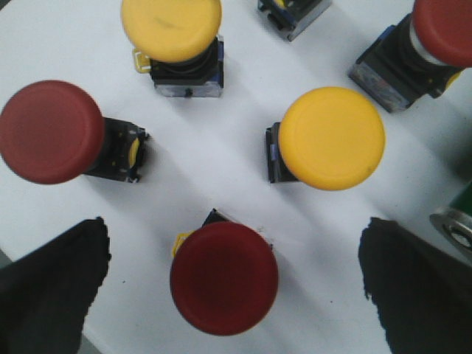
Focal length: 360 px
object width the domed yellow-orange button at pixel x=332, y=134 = 1.5 inches.
